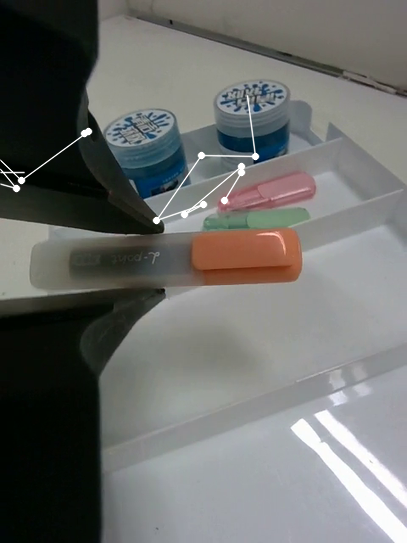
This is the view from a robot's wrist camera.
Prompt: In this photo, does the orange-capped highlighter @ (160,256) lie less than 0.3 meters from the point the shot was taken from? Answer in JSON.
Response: {"estimate": true}

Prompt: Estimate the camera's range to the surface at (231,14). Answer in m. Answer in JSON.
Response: {"estimate_m": 0.550}

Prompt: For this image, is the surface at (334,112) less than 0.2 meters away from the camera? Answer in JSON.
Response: {"estimate": false}

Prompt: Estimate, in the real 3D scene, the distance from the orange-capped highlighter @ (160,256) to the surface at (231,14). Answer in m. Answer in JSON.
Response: {"estimate_m": 0.598}

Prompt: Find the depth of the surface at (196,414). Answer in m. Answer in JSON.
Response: {"estimate_m": 0.195}

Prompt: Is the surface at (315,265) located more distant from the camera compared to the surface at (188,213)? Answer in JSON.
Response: {"estimate": false}

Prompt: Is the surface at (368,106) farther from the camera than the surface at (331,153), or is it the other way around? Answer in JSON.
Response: {"estimate": "surface at (368,106)"}

